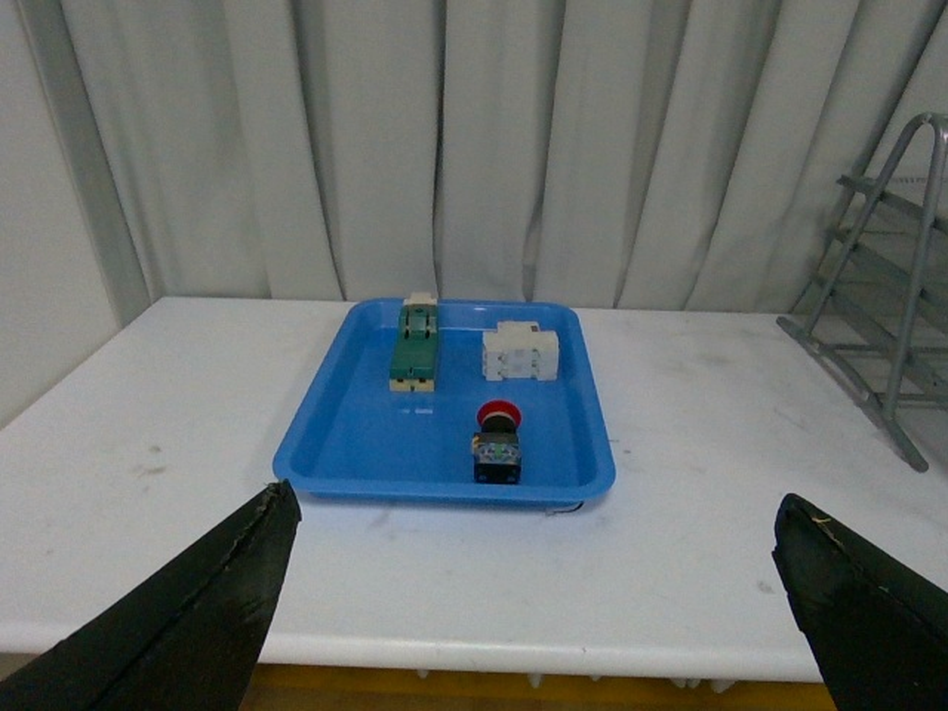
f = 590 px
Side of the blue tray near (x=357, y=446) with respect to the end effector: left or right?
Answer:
left
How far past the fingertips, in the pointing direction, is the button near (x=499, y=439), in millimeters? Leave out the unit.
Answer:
305
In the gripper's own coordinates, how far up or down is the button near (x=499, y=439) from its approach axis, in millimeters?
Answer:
down by 221
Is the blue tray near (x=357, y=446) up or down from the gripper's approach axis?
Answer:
down
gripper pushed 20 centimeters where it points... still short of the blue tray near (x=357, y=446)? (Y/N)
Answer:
Y
